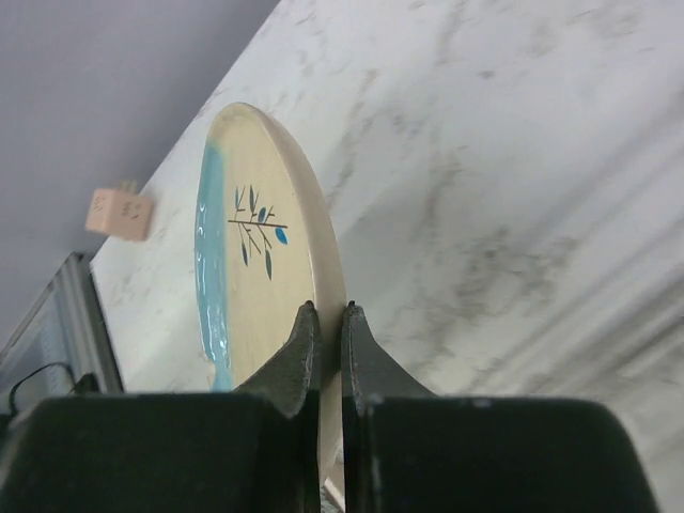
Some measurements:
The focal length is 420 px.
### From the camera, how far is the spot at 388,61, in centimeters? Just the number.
38.9

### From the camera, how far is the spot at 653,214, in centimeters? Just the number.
25.4

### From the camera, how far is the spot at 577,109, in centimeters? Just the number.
28.9

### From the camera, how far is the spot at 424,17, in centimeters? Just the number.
37.5

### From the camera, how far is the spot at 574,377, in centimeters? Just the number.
26.1

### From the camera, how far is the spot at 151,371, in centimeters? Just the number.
50.2

